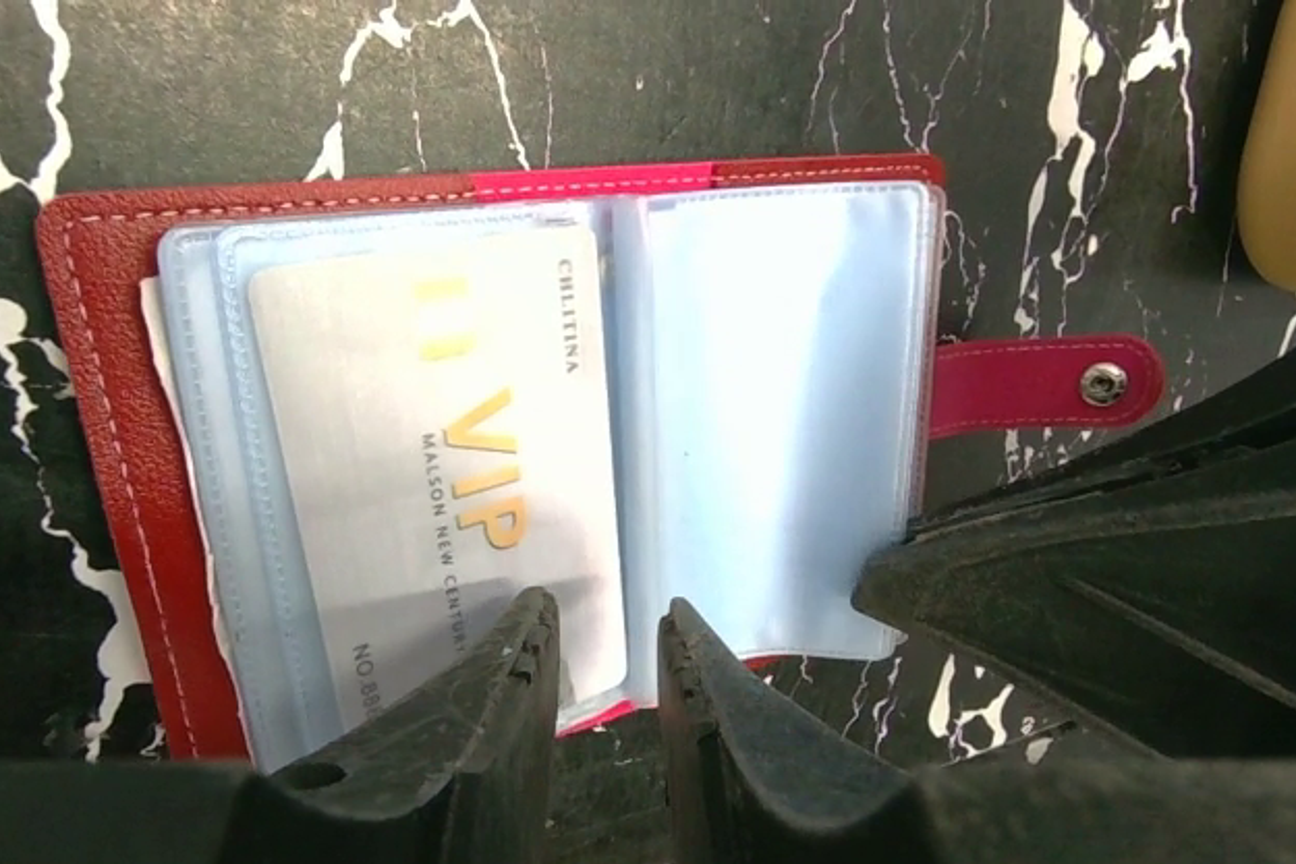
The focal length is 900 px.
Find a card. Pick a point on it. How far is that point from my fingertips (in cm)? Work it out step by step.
Where the fingertips would meet: at (604, 613), depth ≈ 14.9 cm
Card: at (430, 347), depth ≈ 13.0 cm
Forward = object depth - fingertip depth = 13.0 - 14.9 = -1.9 cm
Right of the fingertips ≈ -2.5 cm
Down from the fingertips ≈ -4.1 cm
Straight-line distance = √(forward² + right² + down²) = √((-1.9)² + (-2.5)² + (-4.1)²) = 5.2 cm
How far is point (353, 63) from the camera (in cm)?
12.3
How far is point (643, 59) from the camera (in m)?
0.14
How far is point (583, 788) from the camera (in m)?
0.19
